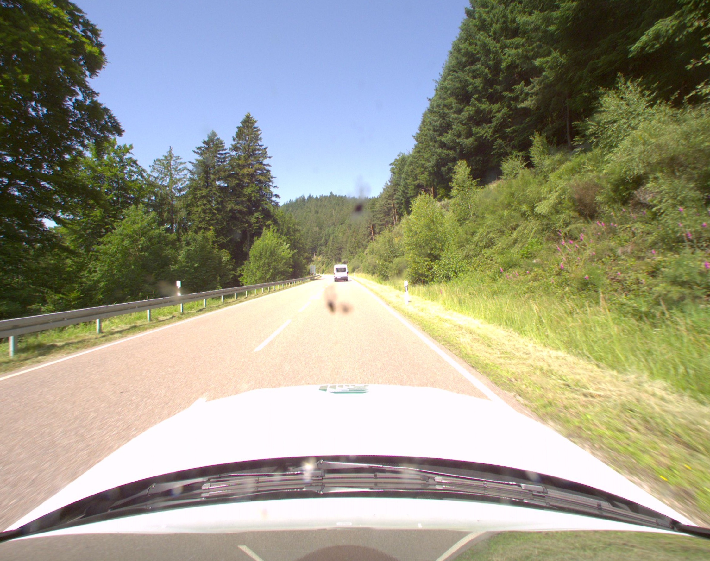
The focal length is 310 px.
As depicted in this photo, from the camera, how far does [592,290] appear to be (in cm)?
806

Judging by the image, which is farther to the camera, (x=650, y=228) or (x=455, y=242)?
(x=455, y=242)

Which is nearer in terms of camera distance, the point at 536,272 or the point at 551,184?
the point at 536,272

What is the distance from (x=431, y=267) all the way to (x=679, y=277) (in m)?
15.5

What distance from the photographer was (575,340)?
5633 mm

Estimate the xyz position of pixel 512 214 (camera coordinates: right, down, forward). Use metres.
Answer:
(8.32, -3.47, 16.64)

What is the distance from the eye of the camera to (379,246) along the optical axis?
37.5 m

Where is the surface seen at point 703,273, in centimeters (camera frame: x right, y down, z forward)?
(626, -13, 587)

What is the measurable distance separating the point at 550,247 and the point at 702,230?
569cm

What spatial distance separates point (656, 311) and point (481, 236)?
12.5 m

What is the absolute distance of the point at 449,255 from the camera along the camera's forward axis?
18.5m

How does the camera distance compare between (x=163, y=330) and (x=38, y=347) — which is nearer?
(x=38, y=347)

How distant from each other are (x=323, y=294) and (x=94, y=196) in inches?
581

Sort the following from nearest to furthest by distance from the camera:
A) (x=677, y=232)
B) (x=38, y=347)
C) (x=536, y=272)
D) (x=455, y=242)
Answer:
(x=38, y=347) → (x=677, y=232) → (x=536, y=272) → (x=455, y=242)

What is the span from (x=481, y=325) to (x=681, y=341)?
150 inches

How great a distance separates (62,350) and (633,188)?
16.1m

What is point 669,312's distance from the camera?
5.83 meters

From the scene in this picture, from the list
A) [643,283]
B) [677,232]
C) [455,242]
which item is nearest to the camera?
[643,283]

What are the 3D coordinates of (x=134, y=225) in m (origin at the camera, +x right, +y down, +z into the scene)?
(-25.83, -6.31, 34.32)

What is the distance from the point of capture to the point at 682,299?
5.69m

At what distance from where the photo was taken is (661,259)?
6.89m

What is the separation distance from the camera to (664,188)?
8223 millimetres

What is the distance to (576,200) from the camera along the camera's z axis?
1219cm
